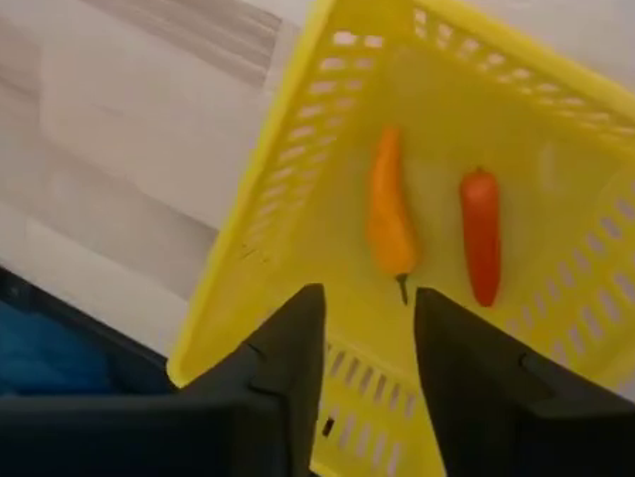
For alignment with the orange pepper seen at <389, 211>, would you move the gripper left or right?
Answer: I'd say right.
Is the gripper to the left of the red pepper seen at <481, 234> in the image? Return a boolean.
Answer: true
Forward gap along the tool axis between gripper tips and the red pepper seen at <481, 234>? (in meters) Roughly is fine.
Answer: 0.05m forward.
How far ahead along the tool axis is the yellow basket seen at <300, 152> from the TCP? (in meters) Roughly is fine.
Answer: 0.04m in the pointing direction.
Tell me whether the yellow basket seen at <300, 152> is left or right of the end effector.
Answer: Left, judging by the image.
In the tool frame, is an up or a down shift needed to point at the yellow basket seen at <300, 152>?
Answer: You'd move up.
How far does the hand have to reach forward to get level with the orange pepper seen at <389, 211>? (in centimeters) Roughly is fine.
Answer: Still 6cm.
